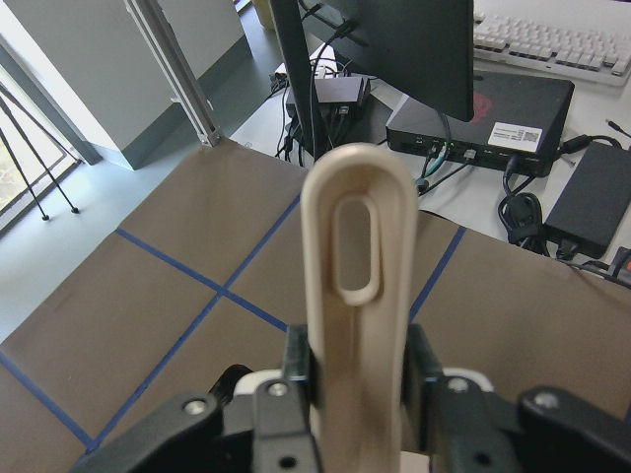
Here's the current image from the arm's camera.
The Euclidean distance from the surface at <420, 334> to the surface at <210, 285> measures 52.3 cm.
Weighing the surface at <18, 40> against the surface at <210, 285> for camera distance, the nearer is the surface at <210, 285>.
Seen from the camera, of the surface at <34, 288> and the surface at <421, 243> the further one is the surface at <34, 288>.
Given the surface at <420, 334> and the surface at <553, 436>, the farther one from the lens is the surface at <420, 334>.
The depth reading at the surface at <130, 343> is 60.8 cm.
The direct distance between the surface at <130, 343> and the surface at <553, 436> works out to 60.2 cm.
